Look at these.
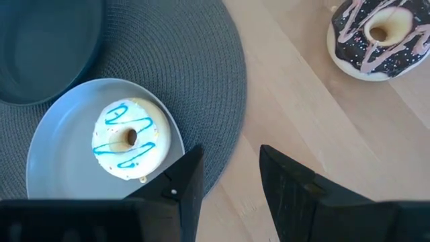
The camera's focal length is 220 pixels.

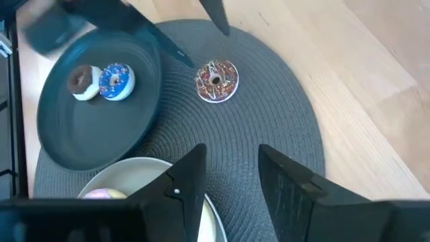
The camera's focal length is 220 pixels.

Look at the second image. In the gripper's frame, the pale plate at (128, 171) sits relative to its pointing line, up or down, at 83 mm down.
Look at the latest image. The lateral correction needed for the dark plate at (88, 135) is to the left.
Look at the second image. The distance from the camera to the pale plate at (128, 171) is 245 mm.
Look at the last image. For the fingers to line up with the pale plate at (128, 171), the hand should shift 108 mm left.
